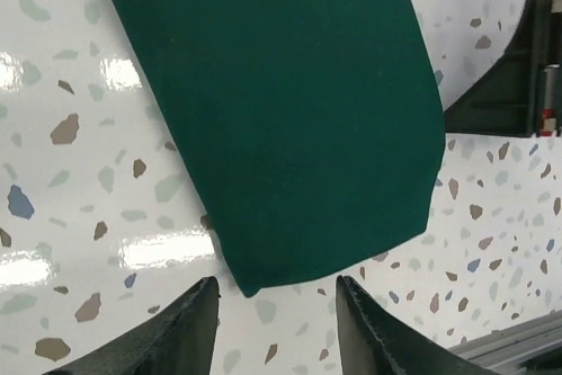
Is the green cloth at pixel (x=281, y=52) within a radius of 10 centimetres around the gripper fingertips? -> no
